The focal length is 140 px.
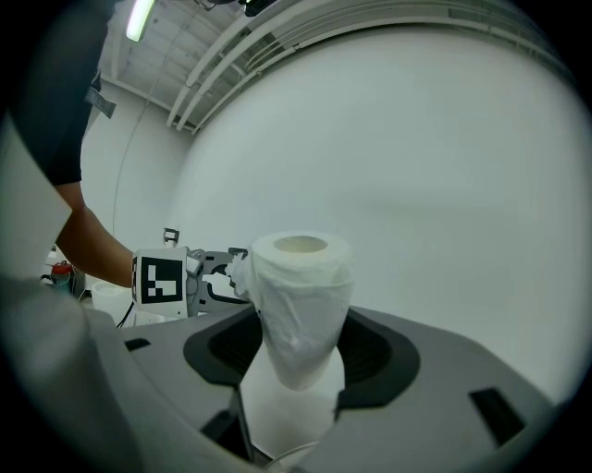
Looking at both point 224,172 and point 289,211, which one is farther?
point 224,172

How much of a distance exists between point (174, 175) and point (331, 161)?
2.321 m

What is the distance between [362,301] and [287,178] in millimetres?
366

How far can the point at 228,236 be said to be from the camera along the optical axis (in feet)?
1.588

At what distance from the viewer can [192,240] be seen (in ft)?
2.212

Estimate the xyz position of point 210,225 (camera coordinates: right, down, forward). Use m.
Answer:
(-0.409, -0.047, 0.576)

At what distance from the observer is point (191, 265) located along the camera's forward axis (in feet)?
0.549

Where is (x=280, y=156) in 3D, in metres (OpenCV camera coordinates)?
(-0.062, -0.264, 0.422)

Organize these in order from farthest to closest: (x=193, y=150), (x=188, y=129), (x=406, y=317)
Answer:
(x=188, y=129), (x=193, y=150), (x=406, y=317)

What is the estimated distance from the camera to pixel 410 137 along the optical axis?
0.769 feet

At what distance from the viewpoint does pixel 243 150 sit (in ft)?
1.844

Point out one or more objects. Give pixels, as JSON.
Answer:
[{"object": "new roll", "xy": [301, 297]}]

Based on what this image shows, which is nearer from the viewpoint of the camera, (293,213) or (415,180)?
(415,180)

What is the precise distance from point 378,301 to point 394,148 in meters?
0.335

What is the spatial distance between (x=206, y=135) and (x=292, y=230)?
5.292ft

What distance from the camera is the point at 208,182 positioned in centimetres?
70.3

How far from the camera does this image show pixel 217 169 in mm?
672

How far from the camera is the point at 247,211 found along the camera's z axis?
17.76 inches
